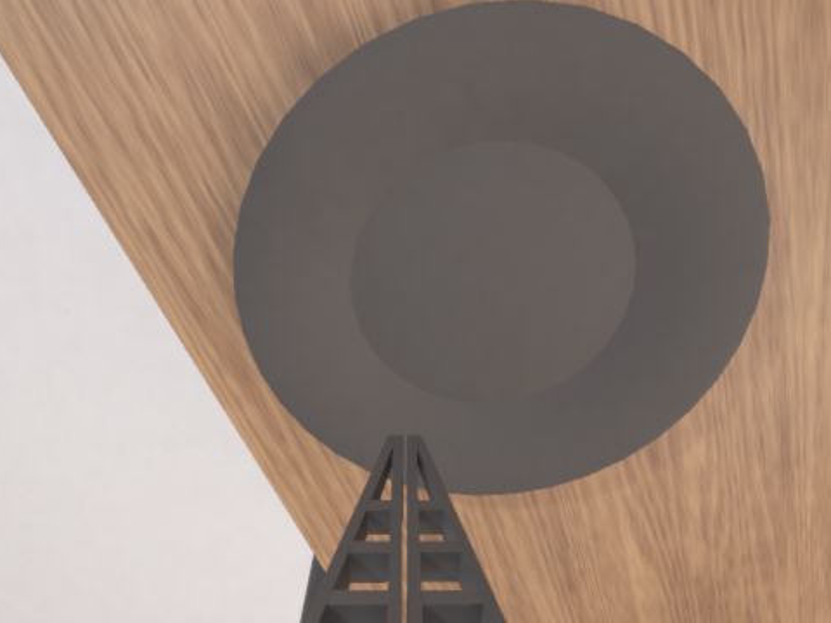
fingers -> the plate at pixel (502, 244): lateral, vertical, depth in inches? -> Head 1.7 inches to the right, 0.8 inches up and 4.0 inches forward.
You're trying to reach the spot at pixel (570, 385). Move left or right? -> For the spot at pixel (570, 385), it's right.
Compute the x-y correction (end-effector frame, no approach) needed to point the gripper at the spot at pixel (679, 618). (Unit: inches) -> 7.3 inches to the right and 9.6 inches down, roughly.
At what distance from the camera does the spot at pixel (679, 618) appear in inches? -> I'd say 13.1 inches.
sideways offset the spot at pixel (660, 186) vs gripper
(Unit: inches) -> Roughly 4.2 inches to the right.
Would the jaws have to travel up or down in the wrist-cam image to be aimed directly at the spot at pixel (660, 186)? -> Looks like up.
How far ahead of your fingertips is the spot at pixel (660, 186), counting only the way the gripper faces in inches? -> The spot at pixel (660, 186): 3.8 inches.
